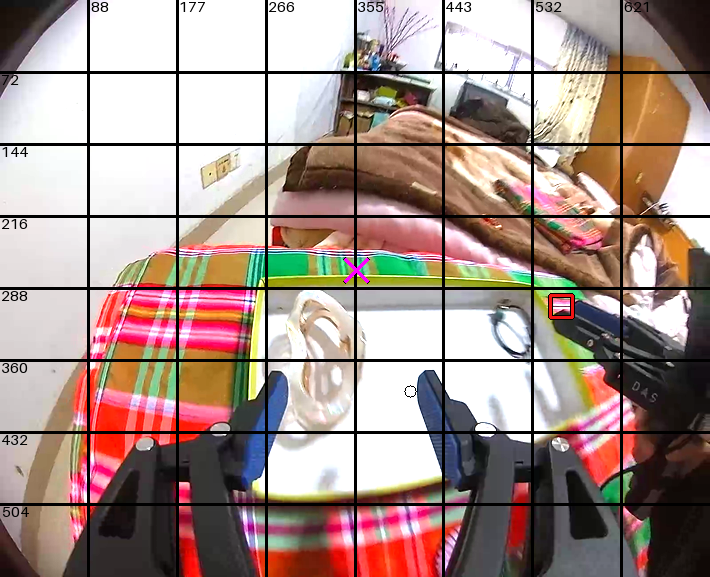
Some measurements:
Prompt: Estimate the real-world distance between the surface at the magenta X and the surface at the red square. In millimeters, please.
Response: 287 millimetres.

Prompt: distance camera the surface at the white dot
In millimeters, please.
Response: 192 millimetres.

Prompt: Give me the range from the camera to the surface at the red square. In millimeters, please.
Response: 292 millimetres.

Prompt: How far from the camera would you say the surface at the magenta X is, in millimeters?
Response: 261 millimetres.

